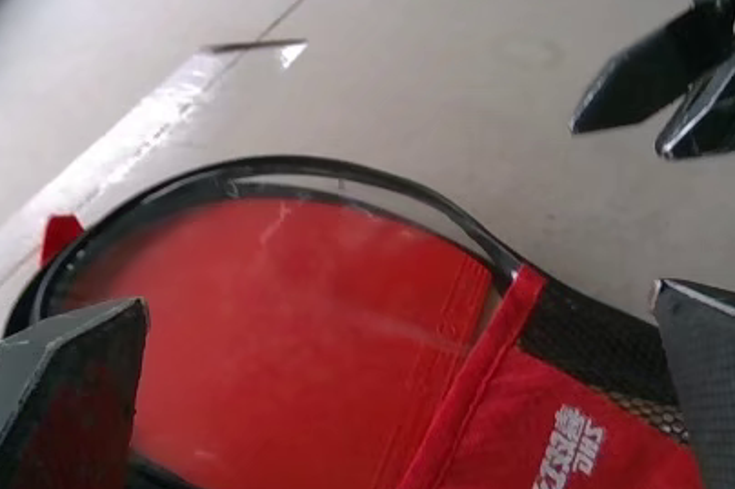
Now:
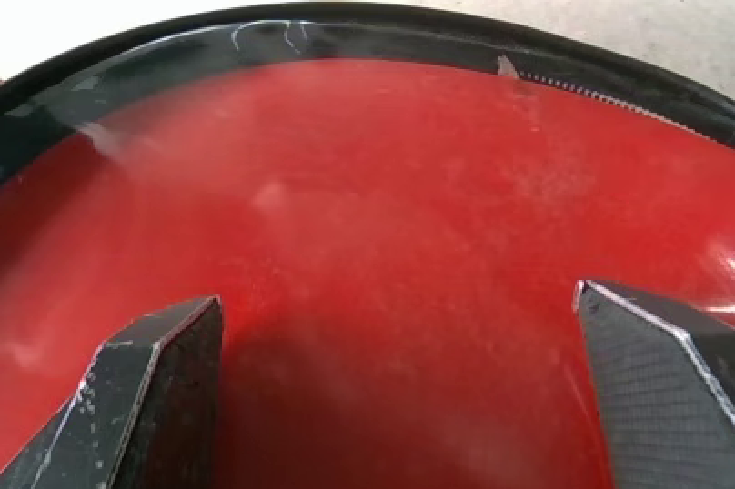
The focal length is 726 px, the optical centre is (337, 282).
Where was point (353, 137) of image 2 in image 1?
[288, 222]
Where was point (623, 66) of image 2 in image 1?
[423, 189]
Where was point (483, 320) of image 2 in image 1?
[337, 301]
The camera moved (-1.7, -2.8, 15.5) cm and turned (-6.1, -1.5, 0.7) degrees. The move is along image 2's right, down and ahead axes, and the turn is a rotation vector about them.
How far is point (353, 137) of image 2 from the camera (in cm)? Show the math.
Match in image 1: (288, 222)
Lens distortion: small
With the camera's turn undone = (288, 222) rotated by (6.1, 1.5, -0.7) degrees = (305, 144)
Parallax in x = 305 - 353 = -48 px
Pixels from centre = 305 - 337 = -32 px
Depth = (focal length * move right - pixels from centre * move ahead) / parallax = (726 * (-1.7) - (-32) * 15.5) / (-48) = (-1234.2 - (-496)) / (-48) = -738.2 / (-48) = 15.4 cm
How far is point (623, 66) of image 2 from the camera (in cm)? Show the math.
Match in image 1: (423, 189)
Lens distortion: small
With the camera's turn undone = (423, 189) rotated by (6.1, 1.5, -0.7) degrees = (443, 107)
Parallax in x = 443 - 623 = -180 px
Pixels from centre = 443 - 337 = 106 px
Depth = (focal length * move right - pixels from centre * move ahead) / parallax = (726 * (-1.7) - 106 * 15.5) / (-180) = (-1234.2 - 1643) / (-180) = -2877.2 / (-180) = 16.0 cm
